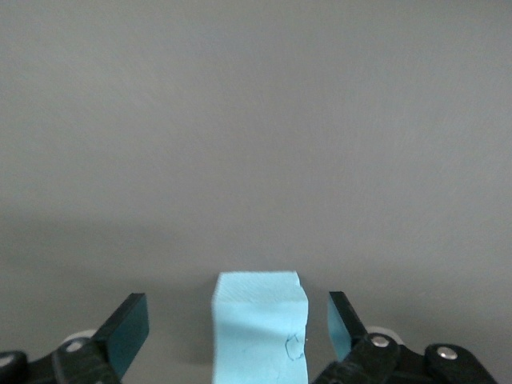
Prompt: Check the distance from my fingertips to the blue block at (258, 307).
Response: Approx. 3.8 cm.

